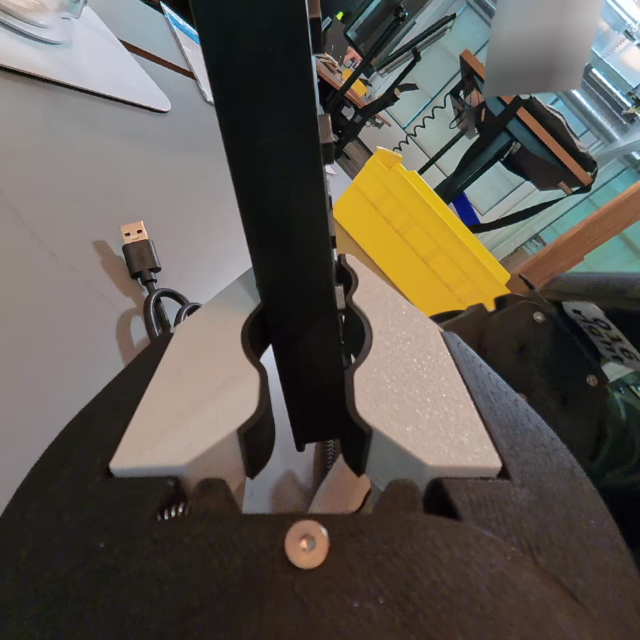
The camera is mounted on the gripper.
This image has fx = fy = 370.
Q: i need the depth for the spot at <329, 59>
A: 328.8 cm
Q: camera to the spot at <208, 348> longer than camera to the spot at <96, 328>?
A: No
Q: The spot at <342, 164> nearer to the lens than the spot at <28, 10>?
A: No
